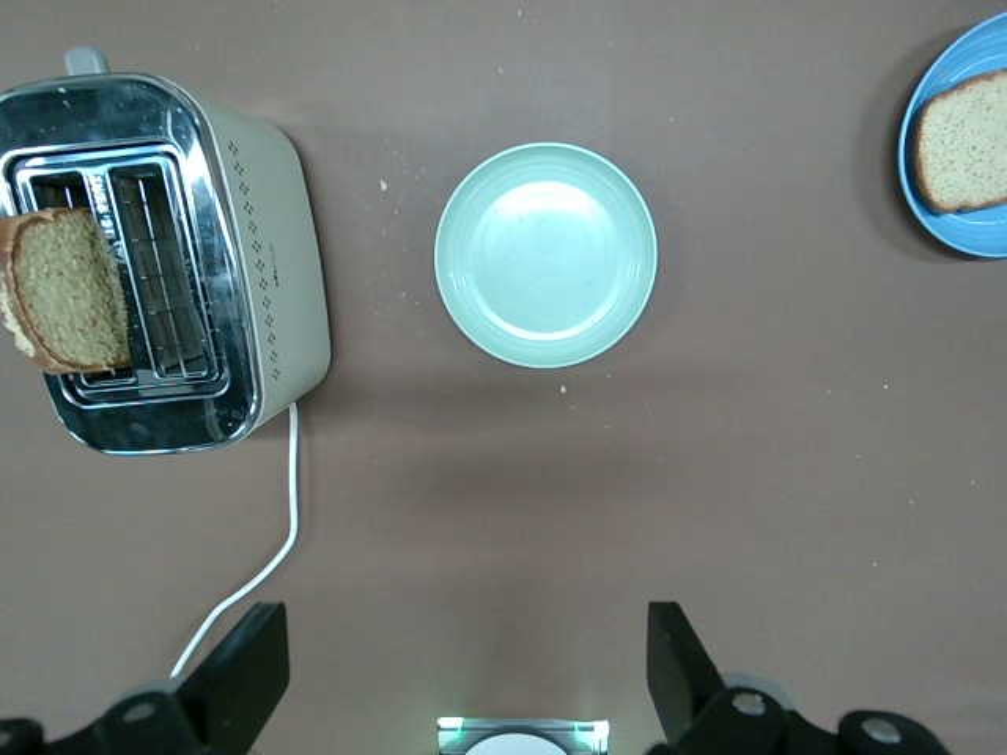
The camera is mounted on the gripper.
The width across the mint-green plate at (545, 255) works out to 0.200 m.
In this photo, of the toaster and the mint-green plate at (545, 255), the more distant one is the mint-green plate.
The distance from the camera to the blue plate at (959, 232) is 0.538 m.
